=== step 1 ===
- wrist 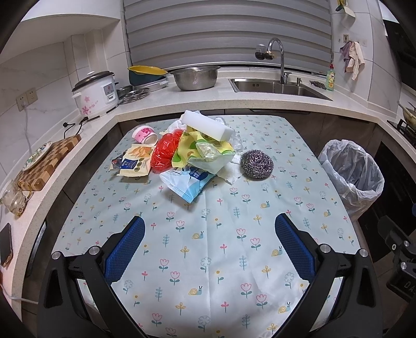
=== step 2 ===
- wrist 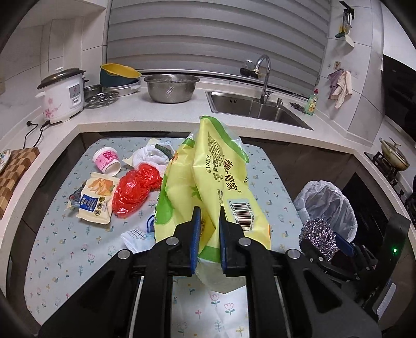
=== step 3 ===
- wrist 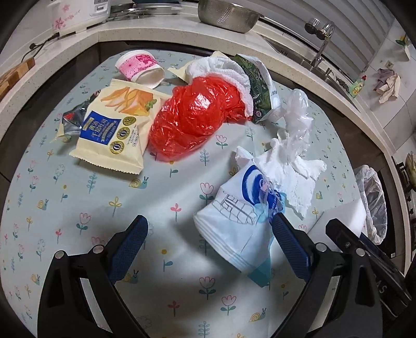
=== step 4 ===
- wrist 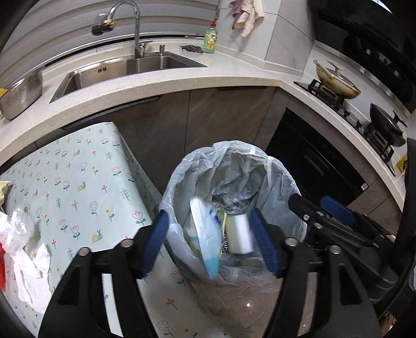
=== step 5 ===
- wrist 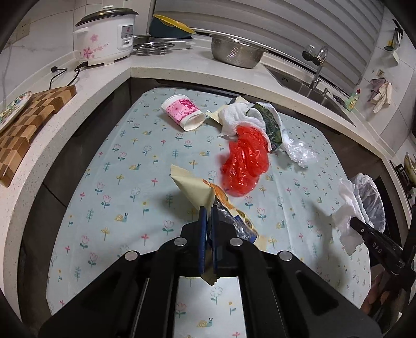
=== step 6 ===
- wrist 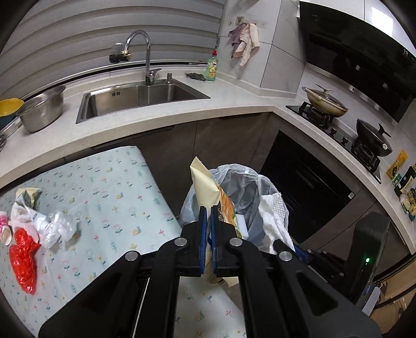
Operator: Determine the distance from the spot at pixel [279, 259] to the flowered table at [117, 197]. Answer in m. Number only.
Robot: 0.348
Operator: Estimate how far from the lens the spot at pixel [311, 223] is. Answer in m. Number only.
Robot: 0.843
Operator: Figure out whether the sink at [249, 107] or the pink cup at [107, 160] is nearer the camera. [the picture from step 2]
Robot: pink cup
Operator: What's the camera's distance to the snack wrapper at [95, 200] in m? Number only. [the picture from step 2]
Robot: 0.294
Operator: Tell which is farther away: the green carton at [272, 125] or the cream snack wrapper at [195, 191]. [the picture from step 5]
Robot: green carton
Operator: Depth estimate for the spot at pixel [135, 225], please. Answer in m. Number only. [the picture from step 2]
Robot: 0.298
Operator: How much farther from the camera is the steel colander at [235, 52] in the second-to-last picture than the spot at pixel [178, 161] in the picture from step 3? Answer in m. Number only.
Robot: 0.339
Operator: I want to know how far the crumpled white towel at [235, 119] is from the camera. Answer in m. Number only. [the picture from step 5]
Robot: 0.333
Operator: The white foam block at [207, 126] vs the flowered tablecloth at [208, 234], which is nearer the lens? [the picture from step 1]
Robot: flowered tablecloth
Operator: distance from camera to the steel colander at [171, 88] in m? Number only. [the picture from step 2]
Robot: 0.626
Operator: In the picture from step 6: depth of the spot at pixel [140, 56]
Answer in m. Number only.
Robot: 0.753
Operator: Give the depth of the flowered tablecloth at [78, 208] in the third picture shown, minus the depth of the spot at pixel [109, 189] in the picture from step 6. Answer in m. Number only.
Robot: -0.200
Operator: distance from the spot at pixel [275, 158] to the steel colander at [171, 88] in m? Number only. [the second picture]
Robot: 0.570
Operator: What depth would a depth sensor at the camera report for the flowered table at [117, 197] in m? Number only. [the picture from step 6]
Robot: 0.315
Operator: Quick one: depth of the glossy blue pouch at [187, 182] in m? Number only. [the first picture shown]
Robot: 0.293
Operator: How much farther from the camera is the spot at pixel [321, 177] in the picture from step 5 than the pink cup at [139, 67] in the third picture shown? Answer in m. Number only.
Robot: 0.129
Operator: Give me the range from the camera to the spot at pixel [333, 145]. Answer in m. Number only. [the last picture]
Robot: 0.613
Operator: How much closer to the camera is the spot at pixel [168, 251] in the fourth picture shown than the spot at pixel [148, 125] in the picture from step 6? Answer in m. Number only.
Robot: 0.274
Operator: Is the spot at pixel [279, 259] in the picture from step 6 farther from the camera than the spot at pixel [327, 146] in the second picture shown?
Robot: no
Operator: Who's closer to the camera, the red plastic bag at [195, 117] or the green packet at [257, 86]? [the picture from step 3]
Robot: red plastic bag
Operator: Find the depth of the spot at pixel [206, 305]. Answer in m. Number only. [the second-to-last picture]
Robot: 0.151
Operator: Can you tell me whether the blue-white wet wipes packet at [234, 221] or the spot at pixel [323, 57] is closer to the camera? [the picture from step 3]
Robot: blue-white wet wipes packet at [234, 221]
